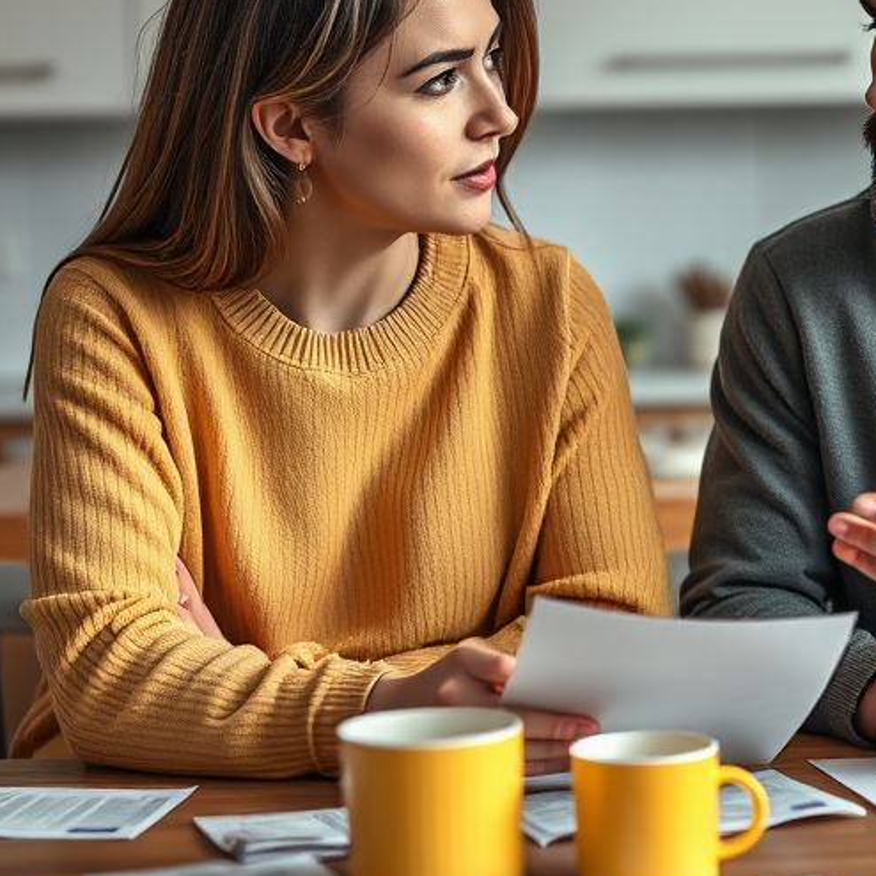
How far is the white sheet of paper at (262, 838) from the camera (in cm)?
113.8
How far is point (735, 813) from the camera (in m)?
1.176
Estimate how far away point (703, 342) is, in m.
4.059
